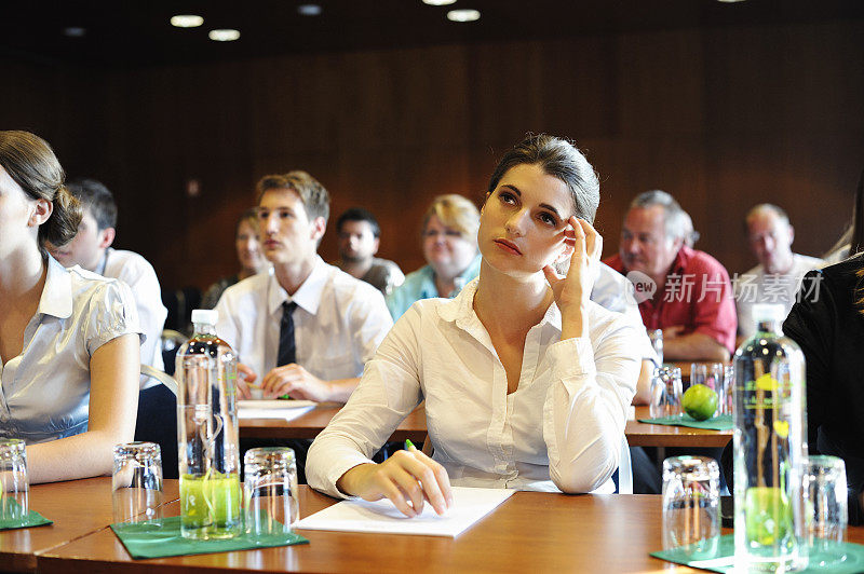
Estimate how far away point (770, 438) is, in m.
1.20
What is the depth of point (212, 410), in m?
1.41
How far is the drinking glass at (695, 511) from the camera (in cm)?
132.2
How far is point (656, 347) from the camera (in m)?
3.62
